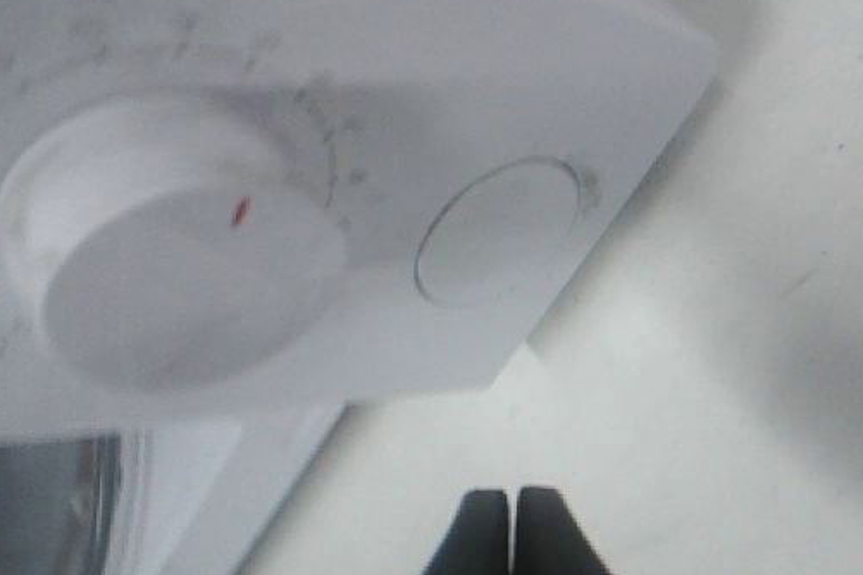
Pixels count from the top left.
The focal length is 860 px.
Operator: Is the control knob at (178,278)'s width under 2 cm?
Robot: nope
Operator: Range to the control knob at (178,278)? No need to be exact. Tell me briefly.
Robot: The control knob at (178,278) appears at a camera distance of 10 cm.
